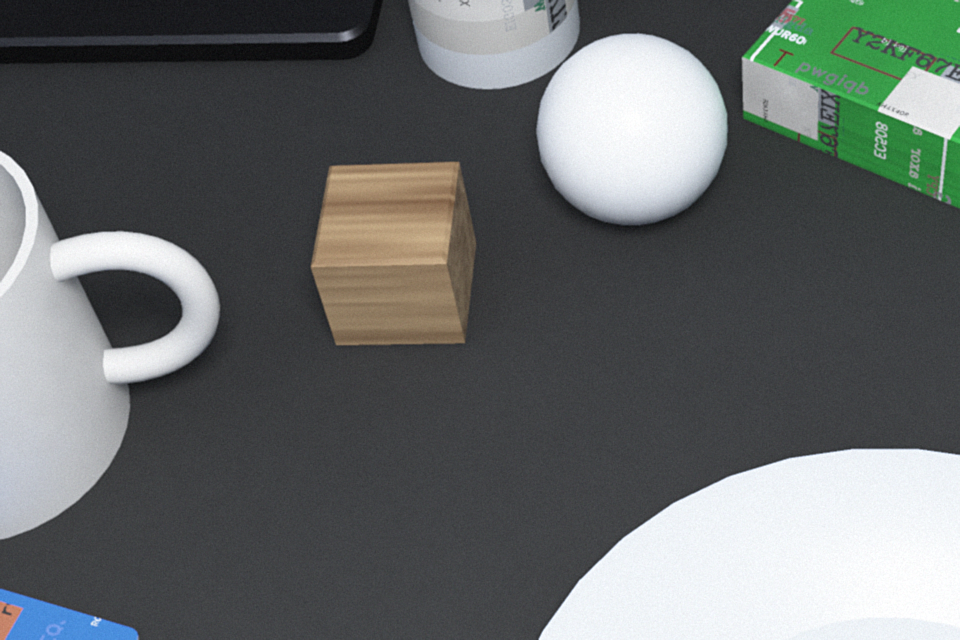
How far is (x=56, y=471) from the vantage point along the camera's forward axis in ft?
1.545

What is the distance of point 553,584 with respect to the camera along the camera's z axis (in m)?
0.447

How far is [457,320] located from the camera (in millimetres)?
490

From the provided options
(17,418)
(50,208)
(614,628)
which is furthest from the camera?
(50,208)

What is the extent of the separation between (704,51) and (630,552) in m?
0.198

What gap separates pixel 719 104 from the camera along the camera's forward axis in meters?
0.492

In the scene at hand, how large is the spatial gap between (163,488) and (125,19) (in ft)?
0.612

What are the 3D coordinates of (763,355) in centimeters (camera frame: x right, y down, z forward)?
(7.9, 1.0, 48.3)

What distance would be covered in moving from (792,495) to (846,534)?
0.016 metres

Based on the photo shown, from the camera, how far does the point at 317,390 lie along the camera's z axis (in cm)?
49.6

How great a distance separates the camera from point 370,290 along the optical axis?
0.483m

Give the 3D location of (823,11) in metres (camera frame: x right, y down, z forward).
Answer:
(0.103, -0.093, 0.525)

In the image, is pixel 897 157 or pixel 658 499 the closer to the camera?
pixel 658 499

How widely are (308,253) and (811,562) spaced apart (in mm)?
185

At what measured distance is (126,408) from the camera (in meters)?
0.498

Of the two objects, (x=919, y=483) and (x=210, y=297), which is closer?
(x=919, y=483)

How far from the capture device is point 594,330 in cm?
49.6
